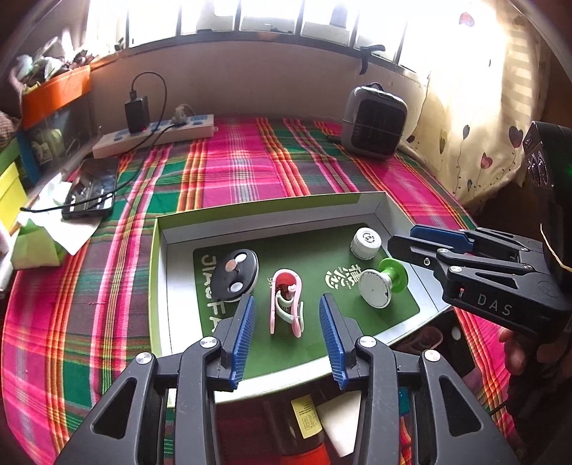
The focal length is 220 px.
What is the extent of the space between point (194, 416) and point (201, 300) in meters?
0.119

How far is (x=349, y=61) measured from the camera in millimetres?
381

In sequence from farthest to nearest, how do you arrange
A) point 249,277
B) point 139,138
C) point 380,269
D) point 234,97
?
point 234,97
point 139,138
point 380,269
point 249,277

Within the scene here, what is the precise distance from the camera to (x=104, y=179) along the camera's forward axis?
22.2 centimetres

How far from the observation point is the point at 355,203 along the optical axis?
22.7cm

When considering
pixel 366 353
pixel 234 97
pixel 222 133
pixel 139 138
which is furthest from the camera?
pixel 234 97

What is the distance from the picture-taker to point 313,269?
189 mm

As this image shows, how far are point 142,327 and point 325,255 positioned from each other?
16.9 cm

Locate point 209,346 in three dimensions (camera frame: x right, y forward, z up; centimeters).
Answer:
(-2.9, 7.5, -4.0)

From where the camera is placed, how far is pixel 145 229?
7.52 inches

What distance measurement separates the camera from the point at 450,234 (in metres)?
0.142

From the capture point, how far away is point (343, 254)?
0.672 ft

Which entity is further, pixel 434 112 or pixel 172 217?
pixel 434 112

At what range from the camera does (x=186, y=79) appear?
0.359 m

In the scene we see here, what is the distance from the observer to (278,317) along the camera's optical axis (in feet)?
0.510

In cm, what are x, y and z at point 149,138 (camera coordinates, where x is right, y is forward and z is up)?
(-24.0, 30.5, 18.7)

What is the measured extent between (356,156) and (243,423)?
41.6cm

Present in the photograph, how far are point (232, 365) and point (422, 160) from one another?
1.866 ft

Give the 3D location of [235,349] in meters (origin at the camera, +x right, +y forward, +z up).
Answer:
(-0.019, 0.077, -0.041)

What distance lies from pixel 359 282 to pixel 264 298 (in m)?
0.079

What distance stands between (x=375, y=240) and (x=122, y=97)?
0.608m

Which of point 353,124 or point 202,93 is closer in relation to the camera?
point 353,124

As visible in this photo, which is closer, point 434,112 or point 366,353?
point 366,353
